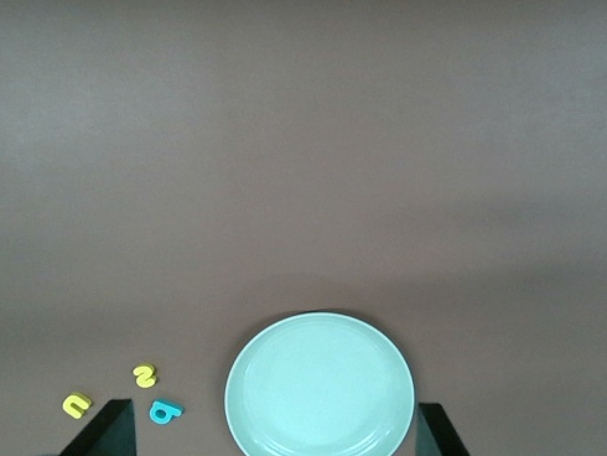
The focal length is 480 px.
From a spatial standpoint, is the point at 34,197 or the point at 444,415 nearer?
the point at 444,415

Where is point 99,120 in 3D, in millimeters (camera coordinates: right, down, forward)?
(-200, -105, 473)

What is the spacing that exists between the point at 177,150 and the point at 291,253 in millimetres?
153

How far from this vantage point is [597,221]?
48.8 centimetres

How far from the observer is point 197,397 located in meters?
0.521

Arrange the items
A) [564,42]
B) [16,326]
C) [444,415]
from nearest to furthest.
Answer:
[444,415]
[564,42]
[16,326]

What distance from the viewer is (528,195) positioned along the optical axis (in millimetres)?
484

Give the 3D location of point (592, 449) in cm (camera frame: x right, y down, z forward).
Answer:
(33.0, 25.2, 53.0)

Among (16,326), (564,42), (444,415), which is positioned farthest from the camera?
(16,326)

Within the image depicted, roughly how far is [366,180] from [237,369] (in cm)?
23.4

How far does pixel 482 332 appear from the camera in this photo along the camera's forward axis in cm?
50.8

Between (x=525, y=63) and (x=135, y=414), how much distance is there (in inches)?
21.52

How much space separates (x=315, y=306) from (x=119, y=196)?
22.9 centimetres

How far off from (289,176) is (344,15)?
162 millimetres

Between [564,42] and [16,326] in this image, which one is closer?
[564,42]

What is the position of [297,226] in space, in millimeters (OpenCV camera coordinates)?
(-6, -2, 490)

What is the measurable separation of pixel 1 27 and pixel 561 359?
0.662m

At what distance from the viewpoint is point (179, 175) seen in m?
0.481

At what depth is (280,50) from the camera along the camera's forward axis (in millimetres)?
462

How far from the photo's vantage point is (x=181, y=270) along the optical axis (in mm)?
498

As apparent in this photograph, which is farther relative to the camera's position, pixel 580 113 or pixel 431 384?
pixel 431 384

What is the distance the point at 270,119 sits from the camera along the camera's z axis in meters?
0.473

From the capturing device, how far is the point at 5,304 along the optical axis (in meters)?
0.504
